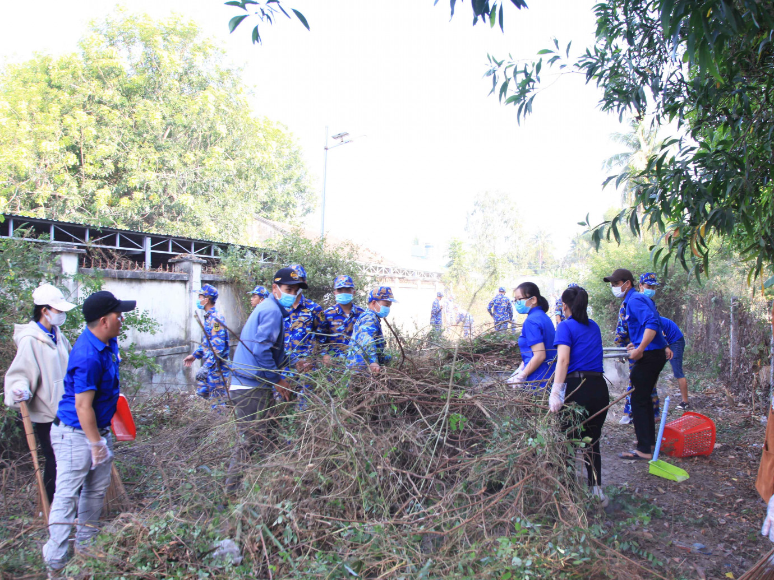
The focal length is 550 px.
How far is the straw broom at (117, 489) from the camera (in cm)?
392.0
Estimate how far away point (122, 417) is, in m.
3.555
